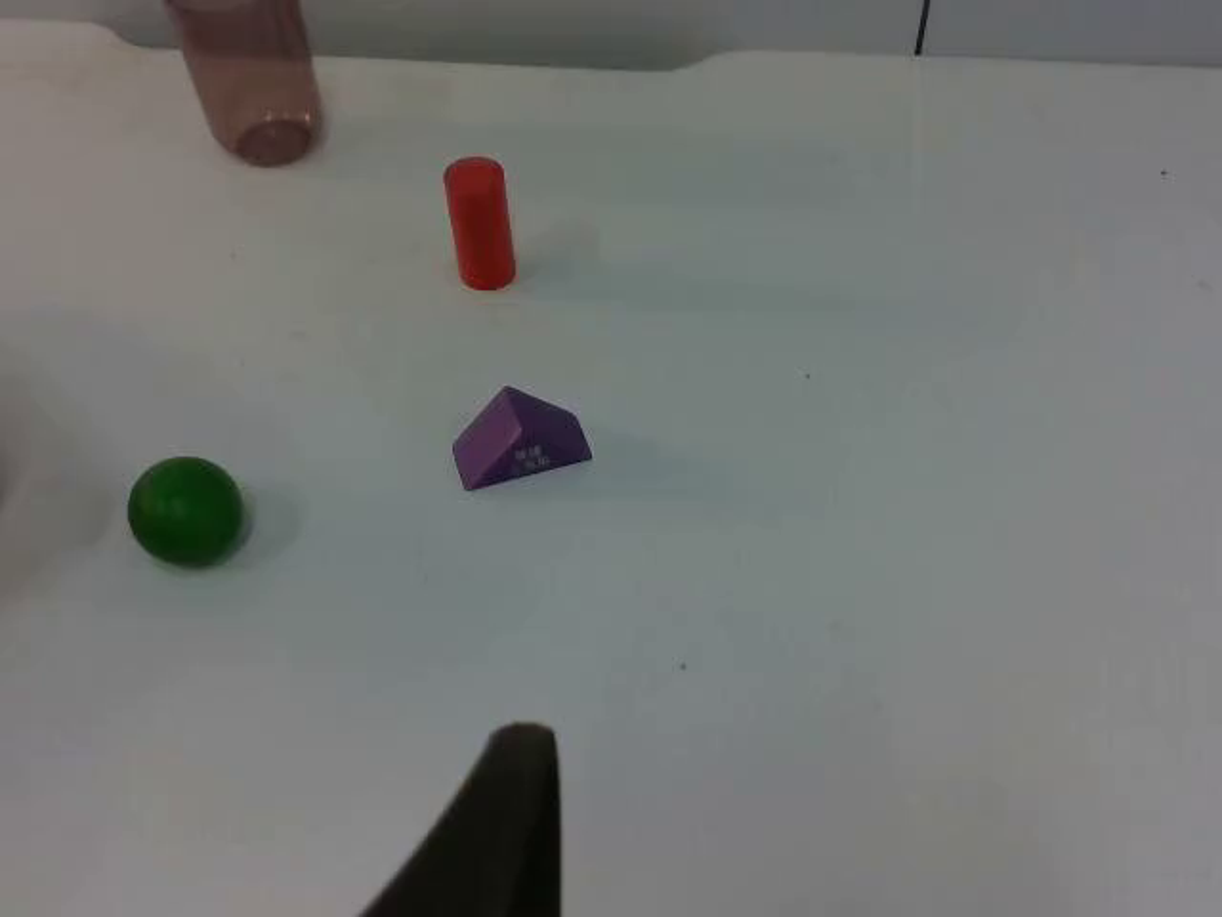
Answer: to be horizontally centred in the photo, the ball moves right.
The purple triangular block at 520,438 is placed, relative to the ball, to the right in this shot.
